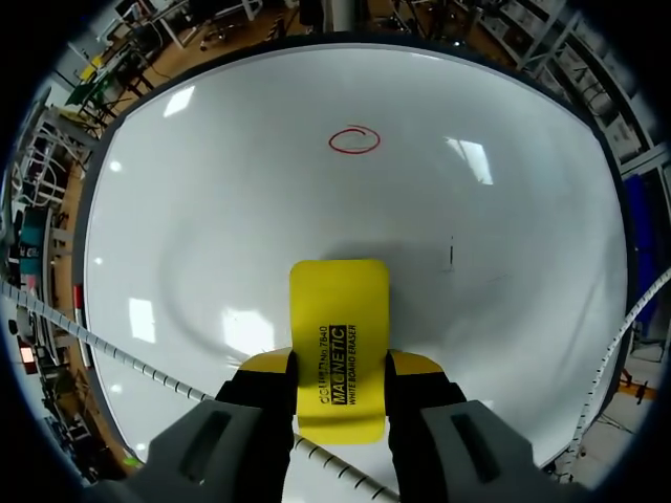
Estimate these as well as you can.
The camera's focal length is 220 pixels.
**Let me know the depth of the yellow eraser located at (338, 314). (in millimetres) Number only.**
94

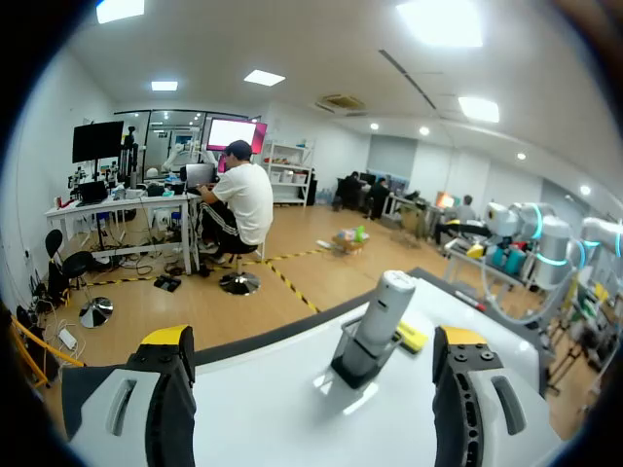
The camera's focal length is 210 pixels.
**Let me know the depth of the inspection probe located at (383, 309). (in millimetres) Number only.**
232

